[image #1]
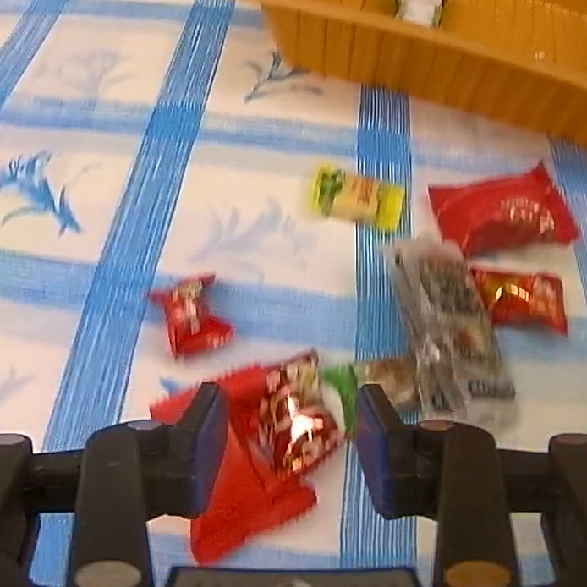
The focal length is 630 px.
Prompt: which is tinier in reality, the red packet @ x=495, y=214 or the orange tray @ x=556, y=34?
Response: the red packet

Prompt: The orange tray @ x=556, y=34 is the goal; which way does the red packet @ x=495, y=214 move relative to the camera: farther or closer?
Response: farther

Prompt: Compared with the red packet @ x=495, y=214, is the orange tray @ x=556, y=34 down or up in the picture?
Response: up

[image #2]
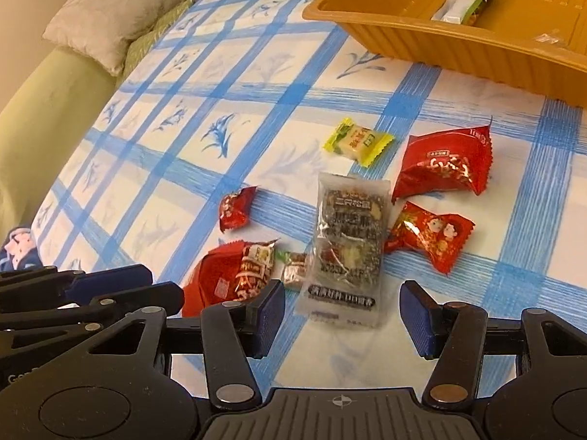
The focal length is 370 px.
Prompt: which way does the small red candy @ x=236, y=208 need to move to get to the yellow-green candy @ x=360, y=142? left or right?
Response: right

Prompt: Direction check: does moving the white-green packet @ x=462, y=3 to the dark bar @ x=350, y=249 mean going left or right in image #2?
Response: left

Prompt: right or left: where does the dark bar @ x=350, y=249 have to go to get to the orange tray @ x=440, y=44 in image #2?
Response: right

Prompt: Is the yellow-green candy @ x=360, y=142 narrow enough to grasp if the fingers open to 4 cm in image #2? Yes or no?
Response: yes

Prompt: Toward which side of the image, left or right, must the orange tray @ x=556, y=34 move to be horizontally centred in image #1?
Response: left

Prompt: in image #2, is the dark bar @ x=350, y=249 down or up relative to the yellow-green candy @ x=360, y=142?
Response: down

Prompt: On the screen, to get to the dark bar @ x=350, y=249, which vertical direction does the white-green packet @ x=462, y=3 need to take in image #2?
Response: down

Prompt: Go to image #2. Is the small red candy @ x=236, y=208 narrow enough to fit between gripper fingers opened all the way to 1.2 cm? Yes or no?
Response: no

